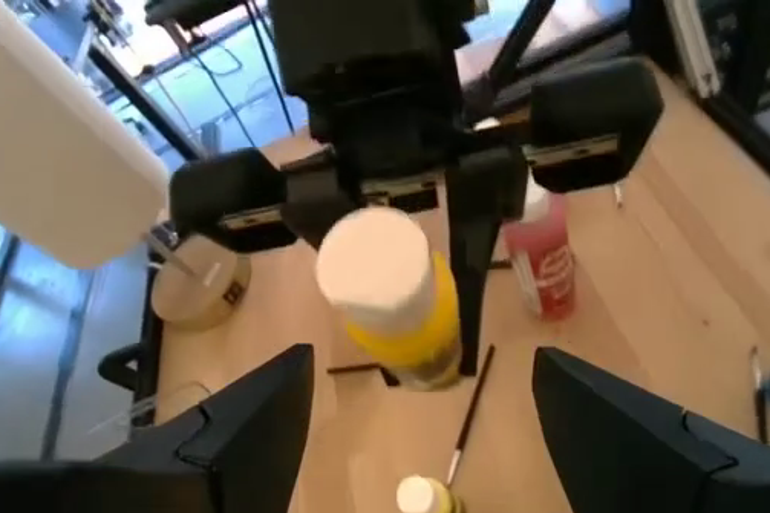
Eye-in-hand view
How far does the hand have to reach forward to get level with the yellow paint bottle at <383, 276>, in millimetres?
Ignoring sideways offset, the yellow paint bottle at <383, 276> is ahead of the fingertips along the tool axis by 8 mm.
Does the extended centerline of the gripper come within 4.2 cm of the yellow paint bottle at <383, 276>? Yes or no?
Yes
